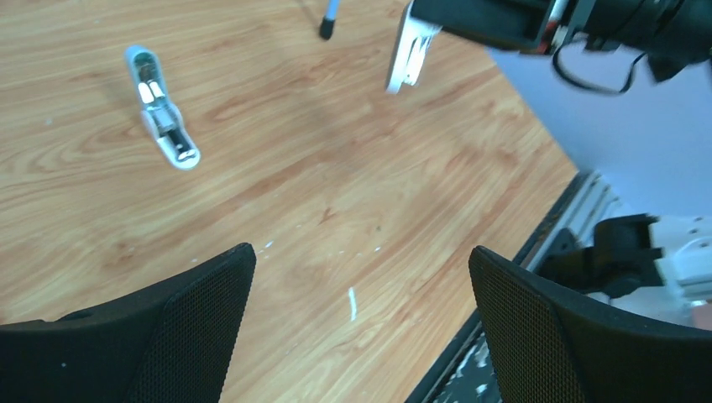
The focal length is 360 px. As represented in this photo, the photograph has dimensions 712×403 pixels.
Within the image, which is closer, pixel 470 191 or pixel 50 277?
pixel 50 277

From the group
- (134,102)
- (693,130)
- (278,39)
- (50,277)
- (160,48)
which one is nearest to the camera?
(50,277)

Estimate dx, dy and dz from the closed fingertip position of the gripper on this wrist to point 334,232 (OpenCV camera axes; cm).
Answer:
(-3.0, 1.2, 25.5)

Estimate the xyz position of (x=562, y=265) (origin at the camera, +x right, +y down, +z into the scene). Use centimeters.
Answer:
(28.3, 8.6, 51.0)

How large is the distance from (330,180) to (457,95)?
310 mm

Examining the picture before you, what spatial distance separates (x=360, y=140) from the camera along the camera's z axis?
18.58 inches

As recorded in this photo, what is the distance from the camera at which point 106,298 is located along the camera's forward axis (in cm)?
28.7

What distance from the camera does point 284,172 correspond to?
0.403 metres

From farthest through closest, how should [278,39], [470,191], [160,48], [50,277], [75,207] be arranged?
1. [470,191]
2. [278,39]
3. [160,48]
4. [75,207]
5. [50,277]

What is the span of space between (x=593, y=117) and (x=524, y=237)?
312 millimetres

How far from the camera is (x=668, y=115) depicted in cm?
60.2

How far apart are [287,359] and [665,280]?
1.409ft

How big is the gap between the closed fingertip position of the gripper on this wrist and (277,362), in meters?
0.231

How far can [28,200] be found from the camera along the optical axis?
28.7 centimetres

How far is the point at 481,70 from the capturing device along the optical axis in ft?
2.210

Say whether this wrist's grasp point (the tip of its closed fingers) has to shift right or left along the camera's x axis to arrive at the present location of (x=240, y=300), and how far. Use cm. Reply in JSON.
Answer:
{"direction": "left", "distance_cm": 4.4}

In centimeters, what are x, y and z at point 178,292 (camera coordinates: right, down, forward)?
(-4.6, 2.2, 9.1)

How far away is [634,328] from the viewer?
0.211ft

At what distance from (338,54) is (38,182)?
0.374m

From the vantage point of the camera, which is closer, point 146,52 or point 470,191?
point 146,52

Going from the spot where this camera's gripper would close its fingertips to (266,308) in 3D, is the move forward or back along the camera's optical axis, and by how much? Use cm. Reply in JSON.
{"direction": "forward", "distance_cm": 19.2}

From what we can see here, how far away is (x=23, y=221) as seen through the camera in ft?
0.921

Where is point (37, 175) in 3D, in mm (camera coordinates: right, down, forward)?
(-269, -25, 296)

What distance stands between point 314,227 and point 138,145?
0.615 ft

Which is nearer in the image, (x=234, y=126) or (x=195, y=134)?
(x=195, y=134)

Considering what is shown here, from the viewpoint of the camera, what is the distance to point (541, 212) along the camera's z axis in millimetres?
595

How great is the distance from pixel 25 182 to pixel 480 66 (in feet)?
2.206
